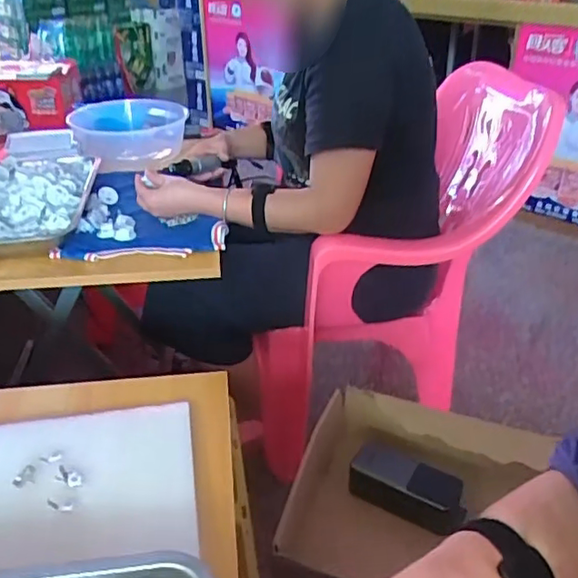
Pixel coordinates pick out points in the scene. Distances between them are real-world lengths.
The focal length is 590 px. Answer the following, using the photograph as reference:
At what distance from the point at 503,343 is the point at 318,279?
80.4 centimetres

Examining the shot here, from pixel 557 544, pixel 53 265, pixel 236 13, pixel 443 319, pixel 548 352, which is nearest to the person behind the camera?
pixel 557 544

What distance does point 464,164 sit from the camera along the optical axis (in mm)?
1238

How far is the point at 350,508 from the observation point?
838 millimetres

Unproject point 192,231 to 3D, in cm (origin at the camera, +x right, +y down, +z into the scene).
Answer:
(-16.0, -9.5, 98.3)

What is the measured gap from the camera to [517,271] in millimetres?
1920

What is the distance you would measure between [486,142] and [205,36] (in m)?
1.270

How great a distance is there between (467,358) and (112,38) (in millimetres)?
2121

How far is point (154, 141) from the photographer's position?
3.964 feet

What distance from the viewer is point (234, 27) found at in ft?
7.121

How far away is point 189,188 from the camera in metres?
0.952

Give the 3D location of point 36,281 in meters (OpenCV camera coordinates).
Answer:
(-0.366, -0.011, 0.863)

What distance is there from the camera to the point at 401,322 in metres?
1.134

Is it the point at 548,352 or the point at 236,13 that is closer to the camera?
the point at 548,352

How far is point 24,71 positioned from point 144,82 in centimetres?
114.9

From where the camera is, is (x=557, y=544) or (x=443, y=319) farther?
(x=443, y=319)

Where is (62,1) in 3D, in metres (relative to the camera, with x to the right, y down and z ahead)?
(-0.949, -1.203, 2.489)

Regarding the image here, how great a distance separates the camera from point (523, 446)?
76.5 centimetres

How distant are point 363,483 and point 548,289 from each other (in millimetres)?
1310

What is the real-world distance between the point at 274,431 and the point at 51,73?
1.086 m

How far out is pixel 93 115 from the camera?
1315 mm

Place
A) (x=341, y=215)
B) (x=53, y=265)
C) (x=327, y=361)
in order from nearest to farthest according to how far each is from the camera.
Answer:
(x=53, y=265)
(x=341, y=215)
(x=327, y=361)
